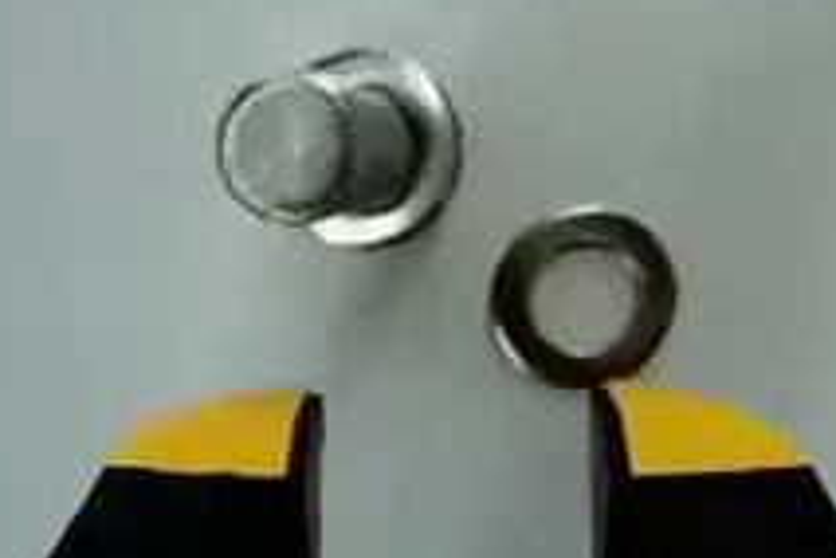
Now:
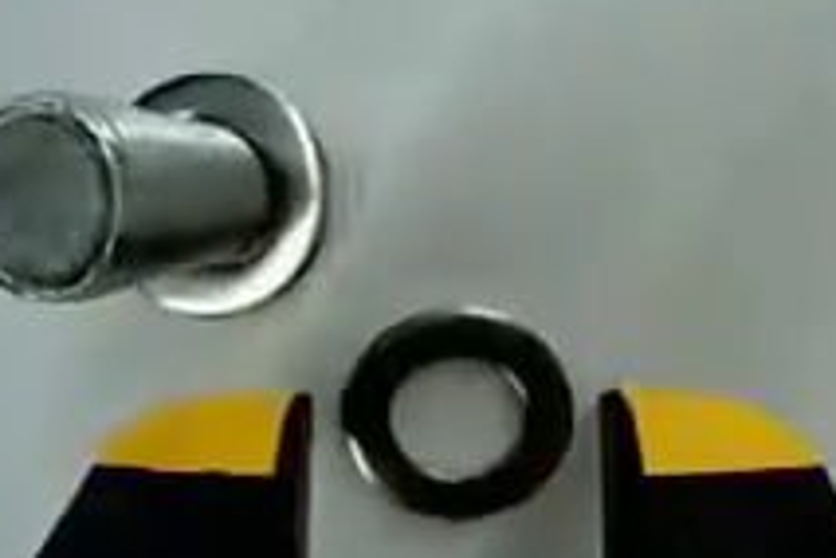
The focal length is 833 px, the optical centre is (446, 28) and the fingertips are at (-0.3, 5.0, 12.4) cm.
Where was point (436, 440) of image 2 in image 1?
[568, 321]
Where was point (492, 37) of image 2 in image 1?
out of view
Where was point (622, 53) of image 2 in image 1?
out of view
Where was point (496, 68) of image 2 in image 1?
[567, 14]
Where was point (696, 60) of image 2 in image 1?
out of view
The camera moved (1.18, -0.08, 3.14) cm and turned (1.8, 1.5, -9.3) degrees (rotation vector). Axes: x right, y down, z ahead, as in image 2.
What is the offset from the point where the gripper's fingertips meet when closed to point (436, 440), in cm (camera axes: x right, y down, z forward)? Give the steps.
Same point in image 1: (568, 321)
Lens distortion: too large to triangulate
Depth by eye ≈ 12.3 cm
Right of the camera ≈ -0.2 cm
Down from the camera ≈ 6.6 cm
From the fingertips = (right, down, depth) - fingertips = (-0.2, 6.6, 12.3) - (-0.3, 5.0, 12.4) = (0.1, 1.6, -0.1) cm
Between the fingers? maybe
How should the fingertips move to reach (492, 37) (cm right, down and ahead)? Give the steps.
Same point in image 1: out of view, so can't triangulate
Depth by eye ≈ 13.4 cm
Right of the camera = (x - centre x) * depth / focal length = (492 - 446) * 13.4 / 833 = 0.7 cm
Down from the camera = (y - centre y) * depth / focal length = (37 - 28) * 13.4 / 833 = 0.1 cm
From the fingertips = (right, down, depth) - fingertips = (0.7, 0.1, 13.4) - (-0.3, 5.0, 12.4) = (1.0, -4.9, 1.0) cm
Between the fingers? no
